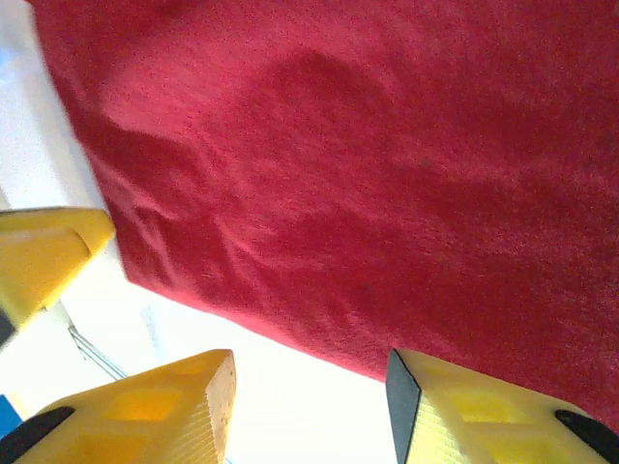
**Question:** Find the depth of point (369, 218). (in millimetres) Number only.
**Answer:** 117

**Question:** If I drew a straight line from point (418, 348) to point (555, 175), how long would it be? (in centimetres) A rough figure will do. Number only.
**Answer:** 7

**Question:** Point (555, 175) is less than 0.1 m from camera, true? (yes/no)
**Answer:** yes

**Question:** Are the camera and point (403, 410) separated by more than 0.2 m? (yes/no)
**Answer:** no

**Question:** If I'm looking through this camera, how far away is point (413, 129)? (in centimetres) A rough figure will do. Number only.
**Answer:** 10

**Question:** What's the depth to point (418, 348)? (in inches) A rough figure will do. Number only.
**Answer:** 5

